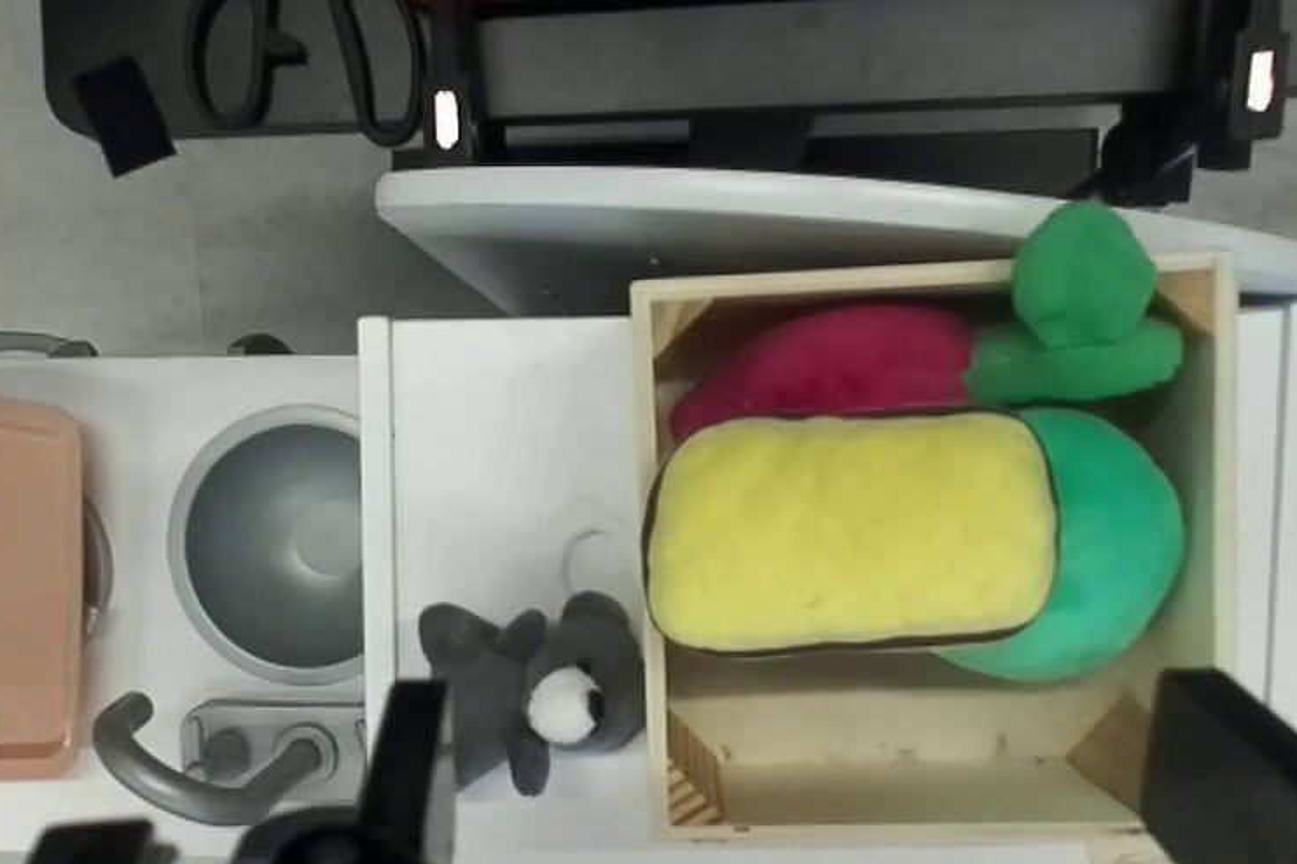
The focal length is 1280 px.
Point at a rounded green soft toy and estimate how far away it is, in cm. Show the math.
Position in the image: (1117, 544)
Edges: (1032, 681), (1122, 432)
Apparent size = √((1122 − 1032)² + (681 − 432)²) = 265 px
True size ≈ 5.9 cm
Depth = focal length × true size ÷ apparent size = 1280 × 5.9 ÷ 265 = 28.5 cm
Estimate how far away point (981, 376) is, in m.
0.29
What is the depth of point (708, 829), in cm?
29.8
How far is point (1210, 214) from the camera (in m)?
1.09
